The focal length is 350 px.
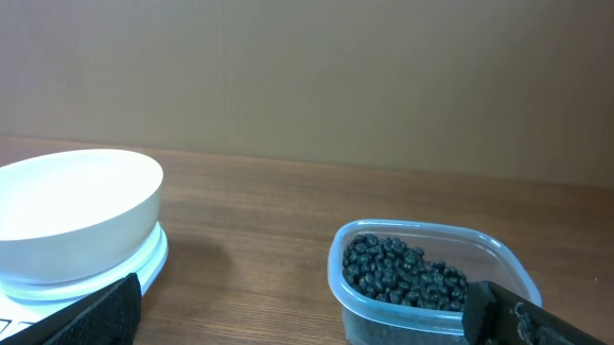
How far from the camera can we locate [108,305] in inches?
3.15

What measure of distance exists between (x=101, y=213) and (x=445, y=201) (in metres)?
0.460

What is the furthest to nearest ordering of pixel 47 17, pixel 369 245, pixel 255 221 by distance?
pixel 47 17
pixel 255 221
pixel 369 245

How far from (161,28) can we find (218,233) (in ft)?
1.217

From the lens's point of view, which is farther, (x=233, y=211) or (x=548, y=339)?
(x=233, y=211)

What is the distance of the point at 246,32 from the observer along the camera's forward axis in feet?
1.826

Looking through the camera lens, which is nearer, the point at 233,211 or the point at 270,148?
the point at 233,211

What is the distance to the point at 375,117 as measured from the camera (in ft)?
1.947

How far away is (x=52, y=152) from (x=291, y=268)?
1.714 feet

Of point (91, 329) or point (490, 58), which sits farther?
point (490, 58)

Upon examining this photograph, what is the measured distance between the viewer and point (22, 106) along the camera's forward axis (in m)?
0.658

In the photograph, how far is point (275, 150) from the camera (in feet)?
2.100

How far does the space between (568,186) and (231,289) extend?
23.22 inches

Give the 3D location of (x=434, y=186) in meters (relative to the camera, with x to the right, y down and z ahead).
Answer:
(0.209, 0.023, 0.563)

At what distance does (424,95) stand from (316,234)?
0.306m

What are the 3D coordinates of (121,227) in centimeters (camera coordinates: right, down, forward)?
(-15.1, 4.5, 27.9)

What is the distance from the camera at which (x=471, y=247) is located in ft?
1.061

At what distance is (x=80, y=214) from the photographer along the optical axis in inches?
14.51

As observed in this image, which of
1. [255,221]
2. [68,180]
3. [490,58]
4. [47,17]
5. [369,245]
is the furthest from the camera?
[47,17]

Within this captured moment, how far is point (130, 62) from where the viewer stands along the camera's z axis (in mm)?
599

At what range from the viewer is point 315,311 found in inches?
12.70

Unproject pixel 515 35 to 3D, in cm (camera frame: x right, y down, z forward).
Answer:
(31.5, -20.7, 51.2)

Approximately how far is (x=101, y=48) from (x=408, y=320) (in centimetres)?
64.2
